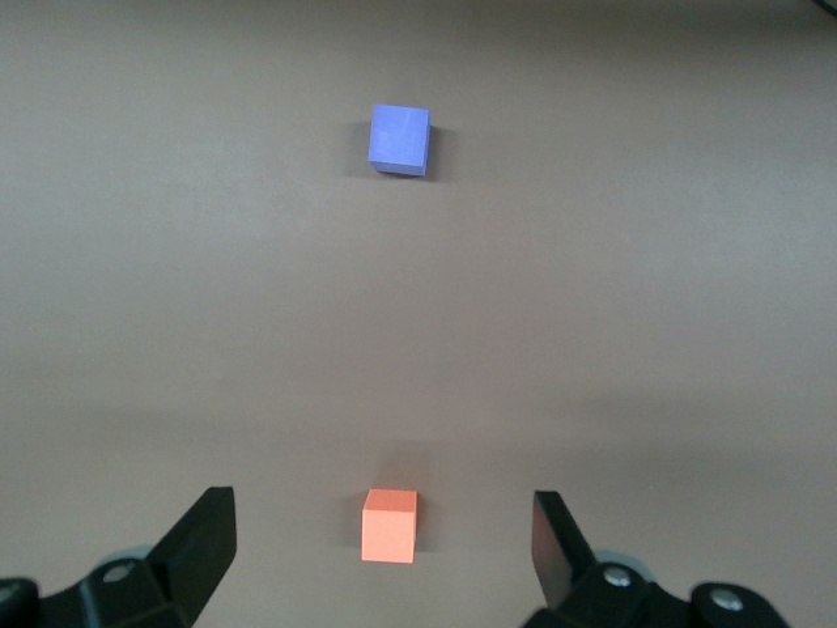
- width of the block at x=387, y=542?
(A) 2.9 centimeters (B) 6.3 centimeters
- B
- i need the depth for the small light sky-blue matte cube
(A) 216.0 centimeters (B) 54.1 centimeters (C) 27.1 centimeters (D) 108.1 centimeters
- B
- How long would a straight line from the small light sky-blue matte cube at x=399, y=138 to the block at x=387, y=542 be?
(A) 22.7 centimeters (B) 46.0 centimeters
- B
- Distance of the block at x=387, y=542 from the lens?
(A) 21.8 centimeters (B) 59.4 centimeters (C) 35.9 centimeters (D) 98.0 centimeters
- B
